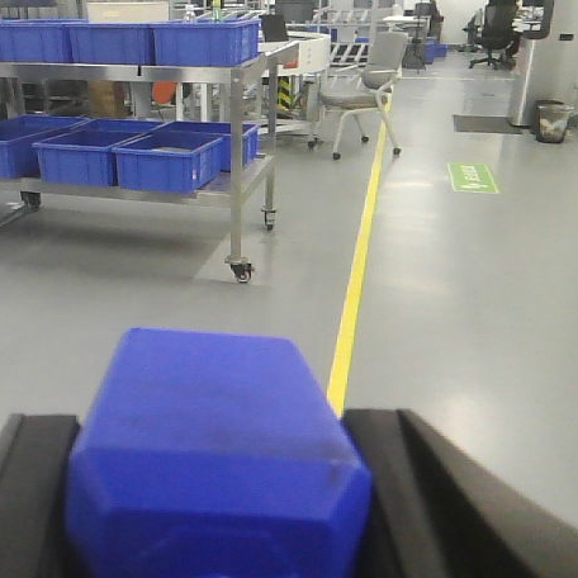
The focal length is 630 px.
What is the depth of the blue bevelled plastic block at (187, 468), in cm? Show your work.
True span: about 3.9 cm
Edges: (69, 468), (366, 468)
Apparent span = 366 - 69 = 297 px
Distance = focal length * true span / apparent span = 630 * 3.9 / 297 = 8.3 cm
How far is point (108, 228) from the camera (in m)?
3.14
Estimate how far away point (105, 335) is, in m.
2.19
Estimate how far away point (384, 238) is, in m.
2.92
